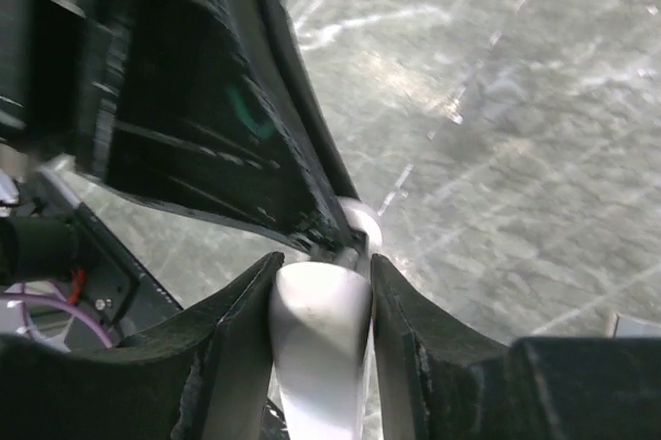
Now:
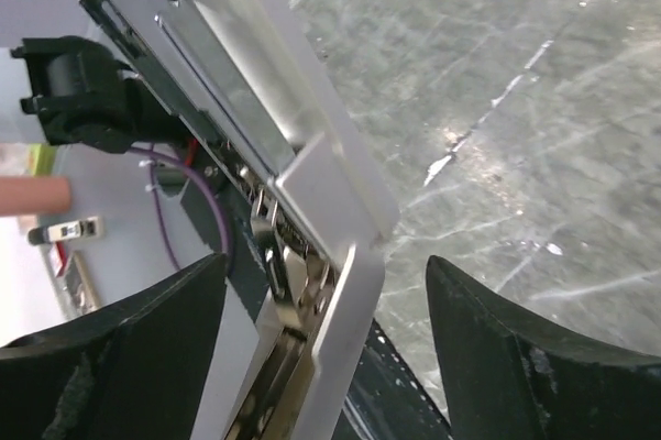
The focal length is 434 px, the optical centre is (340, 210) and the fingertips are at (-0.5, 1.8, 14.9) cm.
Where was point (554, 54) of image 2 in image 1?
[416, 175]
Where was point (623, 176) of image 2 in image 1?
[484, 266]
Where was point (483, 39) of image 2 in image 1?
[359, 164]
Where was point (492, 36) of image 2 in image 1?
[366, 162]
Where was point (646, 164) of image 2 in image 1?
[499, 255]
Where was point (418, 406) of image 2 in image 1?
out of view
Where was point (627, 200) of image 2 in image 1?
[492, 285]
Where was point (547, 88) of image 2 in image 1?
[416, 202]
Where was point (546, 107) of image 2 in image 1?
[417, 216]
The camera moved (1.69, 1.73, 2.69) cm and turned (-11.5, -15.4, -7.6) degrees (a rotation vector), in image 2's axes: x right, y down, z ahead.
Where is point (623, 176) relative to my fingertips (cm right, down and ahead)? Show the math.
In image 1: (484, 266)
Lens distortion: small
Corrected for the turn = (484, 266) rotated by (11.5, 15.4, 7.6) degrees = (623, 209)
Parallax in y = 209 - 176 = 33 px
Pixels from centre = 209 - 210 = -1 px
Depth = (focal length * move down - pixels from centre * move ahead) / parallax = (434 * 1.73 - (-1) * 2.69) / 33 = (750.82 - (-2.69)) / 33 = 753.51 / 33 = 22.8 cm
Right of the camera = (x - centre x) * depth / focal length = (623 - 340) * 22.8 / 434 = 14.9 cm
Down from the camera = (y - centre y) * depth / focal length = (176 - 210) * 22.8 / 434 = -1.8 cm
Offset = (right, down, depth) - fingertips = (14.9, -1.8, 22.8) - (-0.5, 1.8, 14.9) = (15.4, -3.6, 7.9) cm
Between the fingers? no
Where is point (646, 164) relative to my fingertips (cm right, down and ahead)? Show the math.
In image 1: (499, 255)
Lens distortion: small
Corrected for the turn = (499, 255) rotated by (11.5, 15.4, 7.6) degrees = (645, 200)
Parallax in y = 200 - 164 = 36 px
Pixels from centre = 200 - 210 = -10 px
Depth = (focal length * move down - pixels from centre * move ahead) / parallax = (434 * 1.73 - (-10) * 2.69) / 36 = (750.82 - (-26.9)) / 36 = 777.72 / 36 = 21.6 cm
Right of the camera ≈ 15.4 cm
Down from the camera ≈ -2.3 cm
Offset = (right, down, depth) - fingertips = (15.4, -2.3, 21.6) - (-0.5, 1.8, 14.9) = (15.9, -4.1, 6.7) cm
Between the fingers? no
